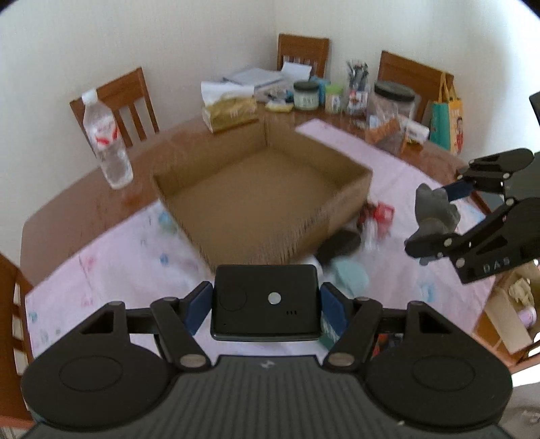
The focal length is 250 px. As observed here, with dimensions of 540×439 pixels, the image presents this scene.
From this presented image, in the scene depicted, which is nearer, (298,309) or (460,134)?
(298,309)

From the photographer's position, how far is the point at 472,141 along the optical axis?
0.822 metres

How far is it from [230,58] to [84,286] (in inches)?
56.78

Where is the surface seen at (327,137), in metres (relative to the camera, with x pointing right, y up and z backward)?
(0.136, 0.201, -0.531)

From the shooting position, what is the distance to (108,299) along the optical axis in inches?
11.62

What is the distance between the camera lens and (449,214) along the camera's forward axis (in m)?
0.179

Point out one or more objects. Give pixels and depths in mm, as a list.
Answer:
- black box (265,306): 138 mm
- counter (67,209): 447 mm

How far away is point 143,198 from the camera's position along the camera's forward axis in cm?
44.2

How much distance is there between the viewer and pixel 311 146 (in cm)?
40.1

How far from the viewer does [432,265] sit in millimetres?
300

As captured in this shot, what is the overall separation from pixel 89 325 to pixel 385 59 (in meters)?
1.326

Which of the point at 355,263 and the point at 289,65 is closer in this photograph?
the point at 355,263

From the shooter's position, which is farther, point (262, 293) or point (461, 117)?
point (461, 117)

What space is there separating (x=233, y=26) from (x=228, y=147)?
1.228 meters

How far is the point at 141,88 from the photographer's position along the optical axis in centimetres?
96.5

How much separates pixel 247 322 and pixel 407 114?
0.498 metres

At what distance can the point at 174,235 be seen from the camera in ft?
1.211

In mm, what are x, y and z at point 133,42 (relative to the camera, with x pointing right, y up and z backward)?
(-639, 881, -827)
